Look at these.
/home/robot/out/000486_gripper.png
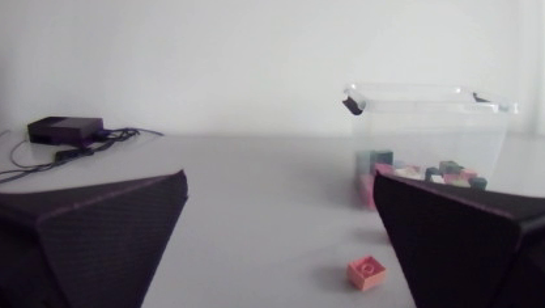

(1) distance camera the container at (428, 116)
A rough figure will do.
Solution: About 36cm
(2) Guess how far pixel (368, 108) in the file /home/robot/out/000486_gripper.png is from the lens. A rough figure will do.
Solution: About 36cm
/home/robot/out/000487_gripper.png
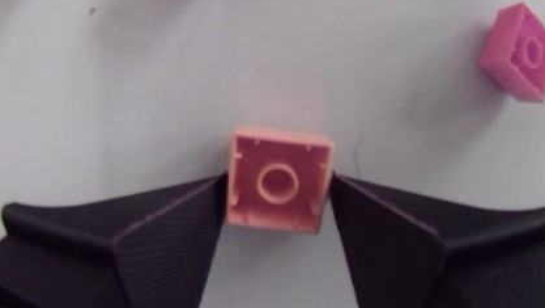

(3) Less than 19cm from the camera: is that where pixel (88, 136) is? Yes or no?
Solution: Yes
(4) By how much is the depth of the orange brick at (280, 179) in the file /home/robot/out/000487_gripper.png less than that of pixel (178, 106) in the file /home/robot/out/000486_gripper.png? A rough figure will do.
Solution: 71cm
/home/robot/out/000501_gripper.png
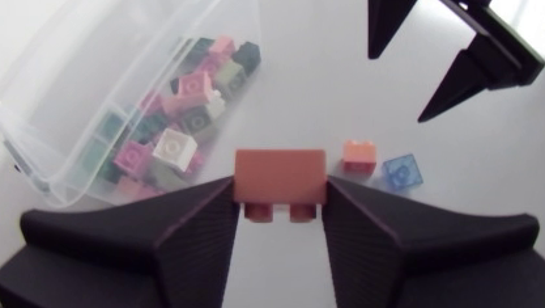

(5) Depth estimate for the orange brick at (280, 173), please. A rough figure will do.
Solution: About 10cm
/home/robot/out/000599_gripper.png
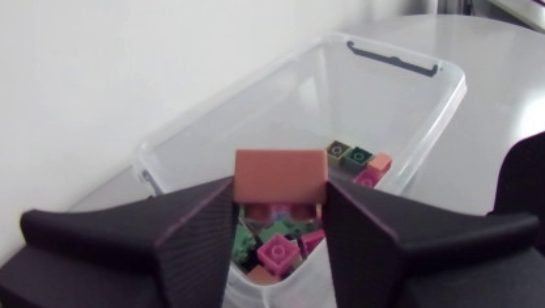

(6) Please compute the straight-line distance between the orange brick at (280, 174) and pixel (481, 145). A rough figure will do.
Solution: About 44cm
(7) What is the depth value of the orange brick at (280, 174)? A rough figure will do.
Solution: About 10cm
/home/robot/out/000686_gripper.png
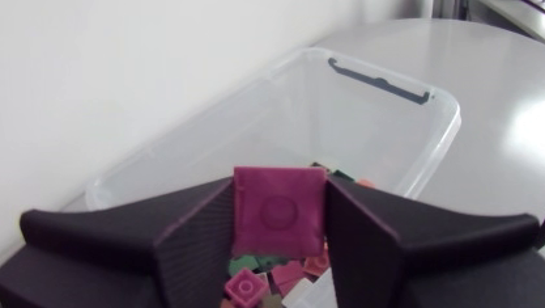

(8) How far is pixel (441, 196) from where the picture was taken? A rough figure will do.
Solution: About 35cm
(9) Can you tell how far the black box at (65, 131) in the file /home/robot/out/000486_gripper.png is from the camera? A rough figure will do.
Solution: About 67cm
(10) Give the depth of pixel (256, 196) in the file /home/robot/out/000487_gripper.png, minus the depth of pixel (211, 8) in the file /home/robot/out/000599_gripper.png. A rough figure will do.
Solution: -39cm
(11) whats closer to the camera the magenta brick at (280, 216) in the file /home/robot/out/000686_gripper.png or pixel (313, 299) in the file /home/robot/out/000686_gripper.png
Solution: The magenta brick at (280, 216) in the file /home/robot/out/000686_gripper.png
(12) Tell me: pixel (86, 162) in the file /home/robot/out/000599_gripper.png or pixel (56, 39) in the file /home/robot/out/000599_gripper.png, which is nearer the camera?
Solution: Pixel (56, 39) in the file /home/robot/out/000599_gripper.png
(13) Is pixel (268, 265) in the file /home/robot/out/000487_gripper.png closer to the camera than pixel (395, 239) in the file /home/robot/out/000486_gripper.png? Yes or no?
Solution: No
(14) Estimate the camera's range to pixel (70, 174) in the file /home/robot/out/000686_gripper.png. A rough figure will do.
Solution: About 42cm
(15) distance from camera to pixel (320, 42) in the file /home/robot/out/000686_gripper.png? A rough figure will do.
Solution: About 72cm
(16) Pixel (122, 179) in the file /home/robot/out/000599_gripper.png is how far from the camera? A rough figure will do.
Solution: About 48cm
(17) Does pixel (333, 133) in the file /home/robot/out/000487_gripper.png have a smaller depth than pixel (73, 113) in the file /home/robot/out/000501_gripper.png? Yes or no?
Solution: Yes
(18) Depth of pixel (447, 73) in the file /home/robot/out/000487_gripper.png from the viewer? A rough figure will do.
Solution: About 11cm
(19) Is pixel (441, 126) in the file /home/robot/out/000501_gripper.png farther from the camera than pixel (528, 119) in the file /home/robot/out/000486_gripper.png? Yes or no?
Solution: No
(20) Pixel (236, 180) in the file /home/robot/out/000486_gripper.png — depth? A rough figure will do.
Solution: About 56cm
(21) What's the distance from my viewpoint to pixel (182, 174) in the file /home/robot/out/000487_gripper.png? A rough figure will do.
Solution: About 12cm
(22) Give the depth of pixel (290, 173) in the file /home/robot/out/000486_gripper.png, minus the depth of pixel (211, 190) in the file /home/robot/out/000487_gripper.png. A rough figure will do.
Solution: 50cm
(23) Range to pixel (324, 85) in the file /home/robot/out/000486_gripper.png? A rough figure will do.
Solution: About 77cm
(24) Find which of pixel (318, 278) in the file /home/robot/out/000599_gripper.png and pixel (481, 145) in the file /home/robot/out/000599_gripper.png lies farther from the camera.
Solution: Pixel (481, 145) in the file /home/robot/out/000599_gripper.png
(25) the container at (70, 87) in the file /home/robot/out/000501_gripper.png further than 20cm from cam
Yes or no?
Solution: Yes
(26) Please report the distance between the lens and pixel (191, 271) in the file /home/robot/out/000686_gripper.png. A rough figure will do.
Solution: About 6cm
